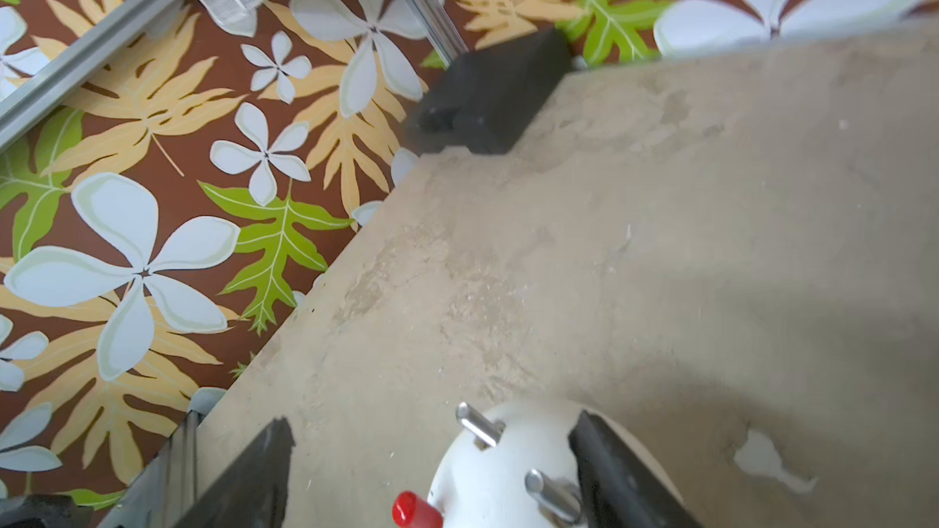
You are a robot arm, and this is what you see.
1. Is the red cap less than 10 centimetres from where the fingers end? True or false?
True.
